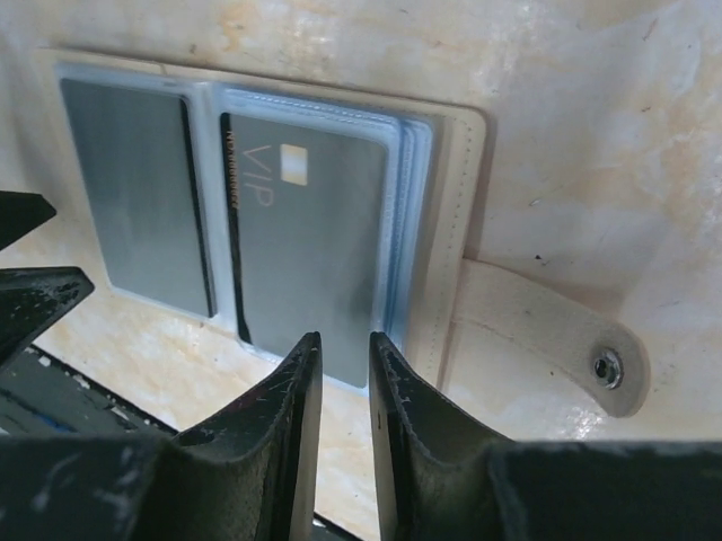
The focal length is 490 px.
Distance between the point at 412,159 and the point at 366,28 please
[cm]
3.5 centimeters

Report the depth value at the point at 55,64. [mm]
165 millimeters

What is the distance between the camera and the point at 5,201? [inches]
7.9 inches

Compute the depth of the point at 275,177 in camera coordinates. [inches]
5.6 inches

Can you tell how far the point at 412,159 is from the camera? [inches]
4.9 inches

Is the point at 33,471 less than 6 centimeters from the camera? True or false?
true

